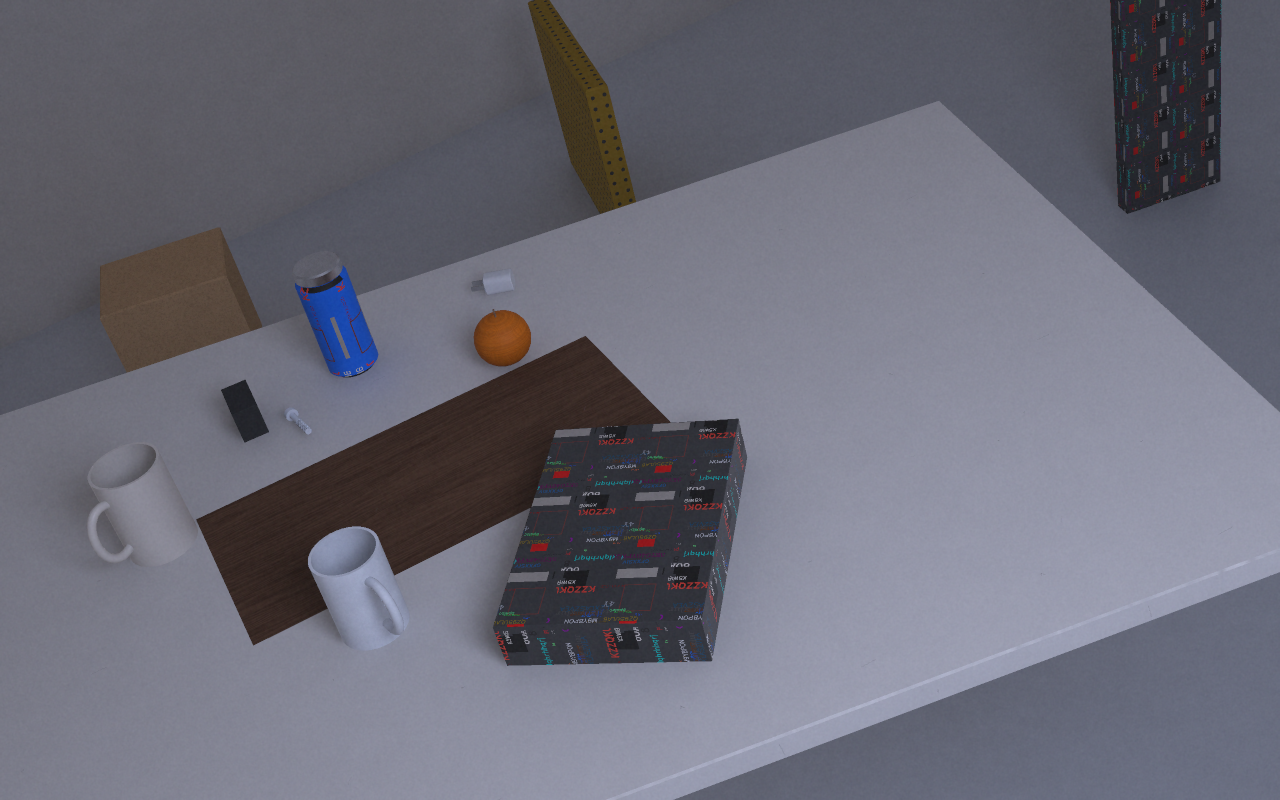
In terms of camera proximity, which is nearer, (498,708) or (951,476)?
(498,708)

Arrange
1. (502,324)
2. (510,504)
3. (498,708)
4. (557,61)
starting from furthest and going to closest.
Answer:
(557,61)
(502,324)
(510,504)
(498,708)

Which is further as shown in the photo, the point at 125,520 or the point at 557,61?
the point at 557,61

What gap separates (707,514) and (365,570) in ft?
1.067

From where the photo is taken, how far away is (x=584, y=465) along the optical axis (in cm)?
161.5

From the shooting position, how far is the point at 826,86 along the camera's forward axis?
13.587ft

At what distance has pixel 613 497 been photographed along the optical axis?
5.137ft

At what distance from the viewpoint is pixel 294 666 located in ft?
5.086

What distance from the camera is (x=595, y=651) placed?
1.455 meters

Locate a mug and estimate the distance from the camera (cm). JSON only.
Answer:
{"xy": [360, 592], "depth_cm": 150.3}

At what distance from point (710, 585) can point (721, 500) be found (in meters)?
0.107

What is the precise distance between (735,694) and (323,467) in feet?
2.031

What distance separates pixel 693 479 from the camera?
1.562 meters

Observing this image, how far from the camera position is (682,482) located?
1.561 meters

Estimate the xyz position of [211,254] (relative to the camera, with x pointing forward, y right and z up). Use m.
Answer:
(3.528, -0.945, 0.321)

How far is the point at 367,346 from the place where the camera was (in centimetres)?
192.0

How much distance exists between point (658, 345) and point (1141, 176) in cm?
186.1

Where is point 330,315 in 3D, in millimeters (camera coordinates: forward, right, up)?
(1872, -362, 99)
